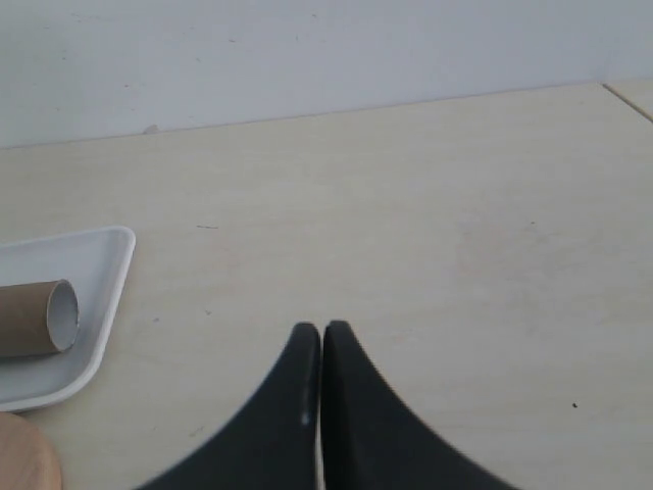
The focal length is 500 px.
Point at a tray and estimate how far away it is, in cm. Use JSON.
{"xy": [94, 257], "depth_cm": 45.1}
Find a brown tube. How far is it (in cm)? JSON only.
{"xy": [39, 311], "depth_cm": 32.9}
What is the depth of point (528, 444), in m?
0.271
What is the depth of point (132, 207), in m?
0.523
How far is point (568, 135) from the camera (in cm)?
54.5
